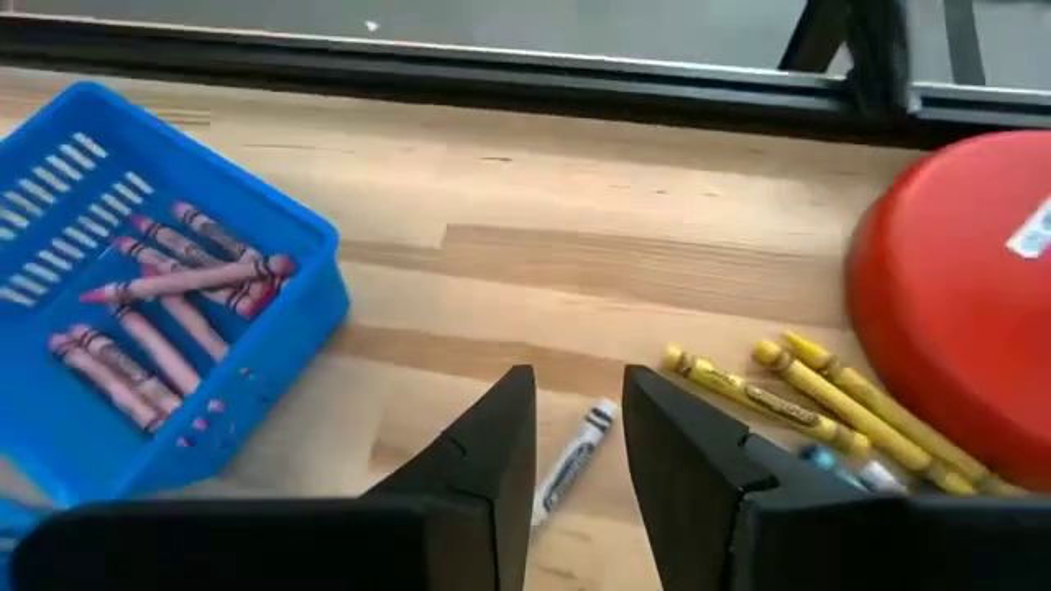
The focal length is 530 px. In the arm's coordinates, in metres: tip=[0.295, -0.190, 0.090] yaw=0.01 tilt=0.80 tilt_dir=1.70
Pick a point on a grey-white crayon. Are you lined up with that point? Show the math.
Grey-white crayon: pixel (573, 460)
Going straight down, the gripper lands at: (596, 456)
Offset right in the image ≈ -0.009 m
Offset up in the image ≈ -0.002 m
Image right, in the arm's axes = (cos(yaw), sin(yaw)) = (cos(0.01), sin(0.01)) = (1.000, 0.010)
Image up, in the arm's axes = (-sin(yaw), cos(yaw)) = (-0.010, 1.000)
Move = offset right × image right + offset up × image up = -0.009 × (1.000, 0.010) + (-0.002) × (-0.010, 1.000) = (-0.009, -0.002) m
New position = tip + move = (0.295, -0.190) + (-0.009, -0.002) = (0.286, -0.192) m
Length of the move = √((-0.009)² + (-0.002)²) = 0.009 m
Lined up (within 0.02 m)? 0.009 < 0.02, so yes
